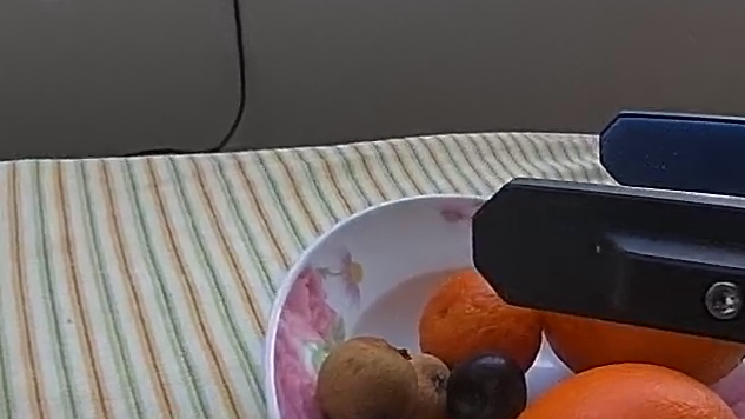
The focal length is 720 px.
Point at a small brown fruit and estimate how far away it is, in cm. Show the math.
Location: (366, 385)
Opposite edges: (316, 394), (415, 370)
Apparent size = sqrt((415 - 316)**2 + (394 - 370)**2) = 102 px
True size ~ 2.6 cm
Depth = focal length * true size / apparent size = 720 * 2.6 / 102 = 18.4 cm
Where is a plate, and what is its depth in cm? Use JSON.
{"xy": [366, 278], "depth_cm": 23.4}
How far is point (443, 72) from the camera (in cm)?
57.4
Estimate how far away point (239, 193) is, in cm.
29.1
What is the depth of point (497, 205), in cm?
10.2
